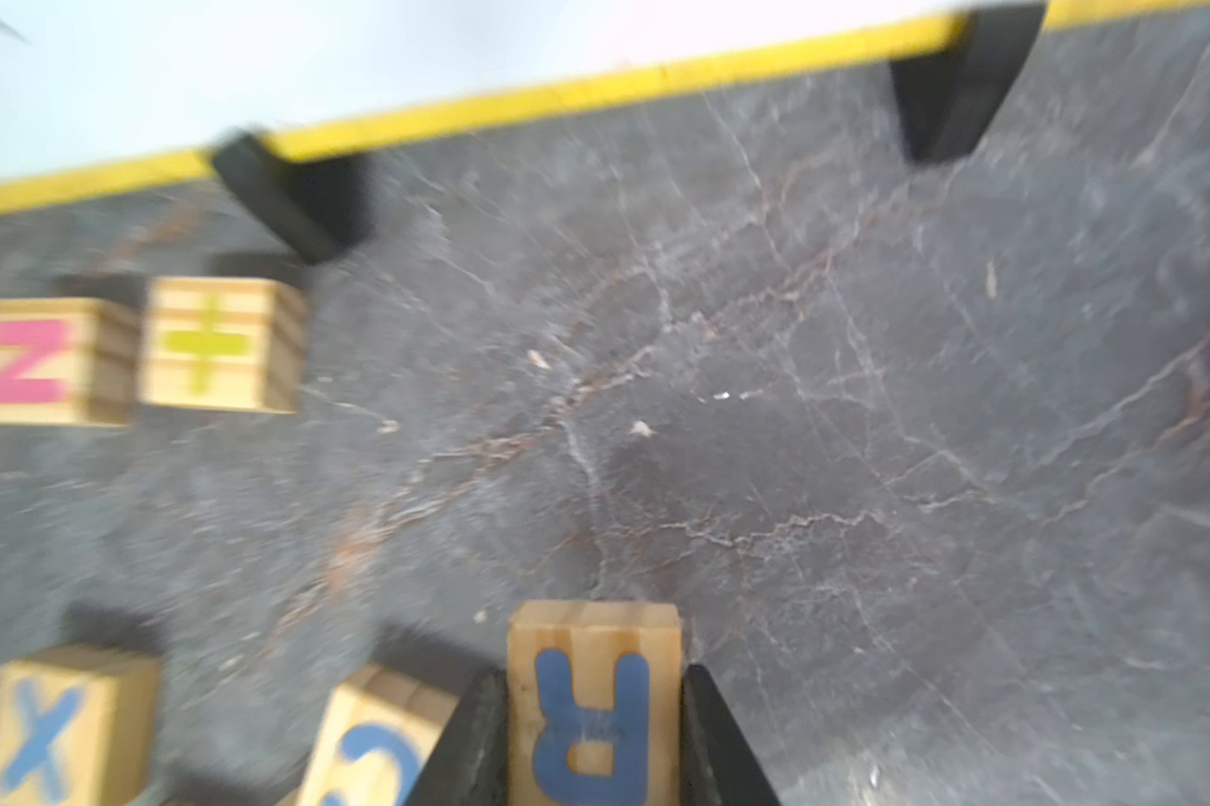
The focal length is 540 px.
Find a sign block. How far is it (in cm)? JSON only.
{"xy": [221, 328], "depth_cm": 12.9}
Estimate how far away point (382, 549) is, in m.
0.133
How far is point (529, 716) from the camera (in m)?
0.081
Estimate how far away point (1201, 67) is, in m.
0.125
